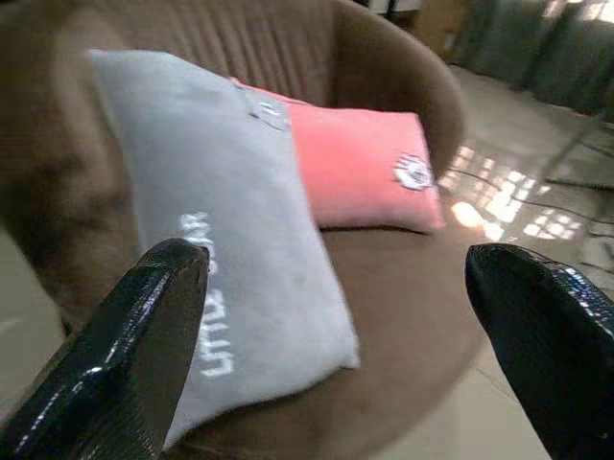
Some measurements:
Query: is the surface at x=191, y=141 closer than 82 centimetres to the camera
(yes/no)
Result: yes
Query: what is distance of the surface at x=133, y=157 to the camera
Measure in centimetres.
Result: 40.3 centimetres
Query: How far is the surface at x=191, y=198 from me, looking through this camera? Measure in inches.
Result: 14.8 inches
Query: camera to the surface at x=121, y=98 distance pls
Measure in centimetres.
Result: 42.9 centimetres
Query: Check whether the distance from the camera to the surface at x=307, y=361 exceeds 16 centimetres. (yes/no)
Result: yes
